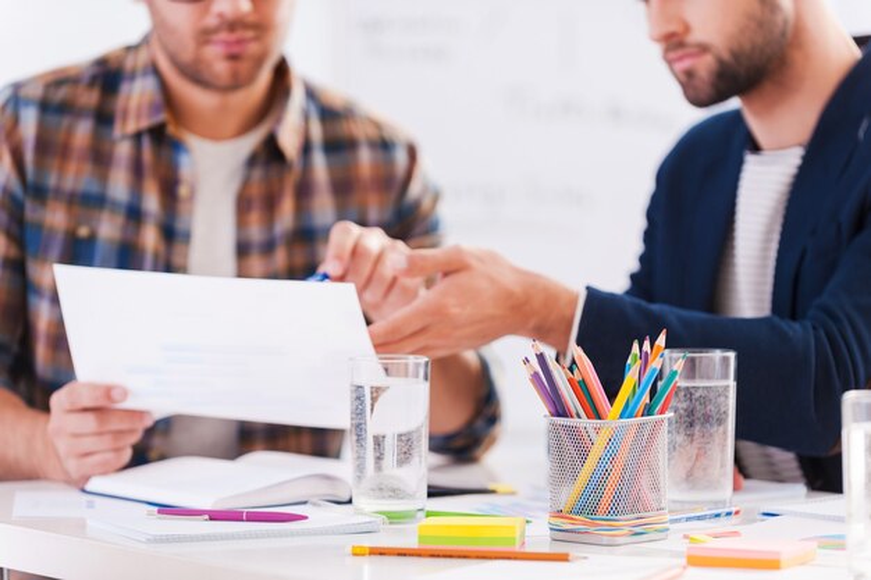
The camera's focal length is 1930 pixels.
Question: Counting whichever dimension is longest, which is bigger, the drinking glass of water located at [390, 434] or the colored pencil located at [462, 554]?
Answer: the colored pencil

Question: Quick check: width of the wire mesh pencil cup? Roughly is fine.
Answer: 0.1 m

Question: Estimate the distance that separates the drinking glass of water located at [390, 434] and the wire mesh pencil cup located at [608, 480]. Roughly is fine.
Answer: 0.2 m

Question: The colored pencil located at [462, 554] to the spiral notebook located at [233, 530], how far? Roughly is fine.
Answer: 0.2 m

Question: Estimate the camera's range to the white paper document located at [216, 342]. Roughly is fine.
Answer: 1.8 m

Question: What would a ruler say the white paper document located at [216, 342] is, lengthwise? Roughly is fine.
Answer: 0.3 m

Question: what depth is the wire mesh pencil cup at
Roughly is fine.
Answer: 1.5 m

